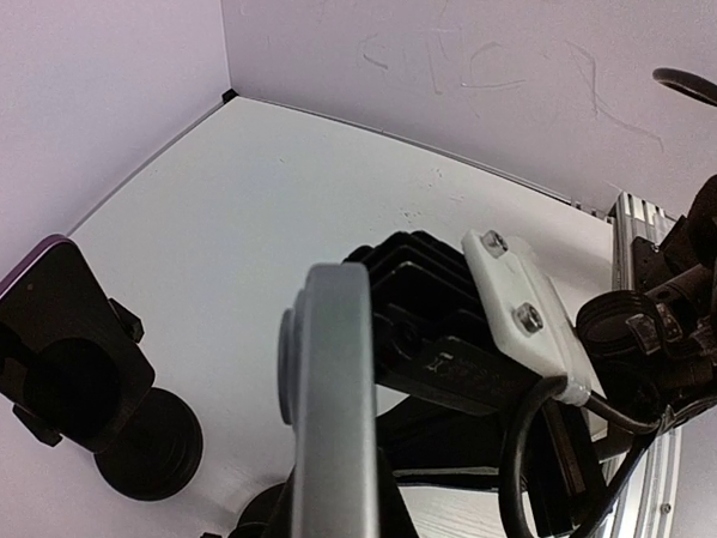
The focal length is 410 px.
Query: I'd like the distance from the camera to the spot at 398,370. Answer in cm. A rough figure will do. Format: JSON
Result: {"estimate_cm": 7}
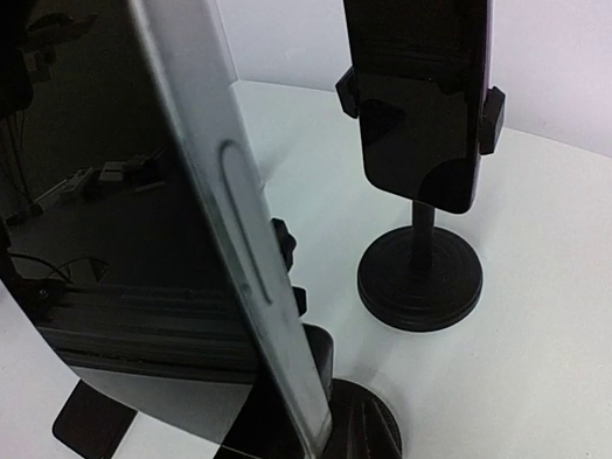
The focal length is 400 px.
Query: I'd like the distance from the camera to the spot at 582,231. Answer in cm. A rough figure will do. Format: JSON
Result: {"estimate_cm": 35}
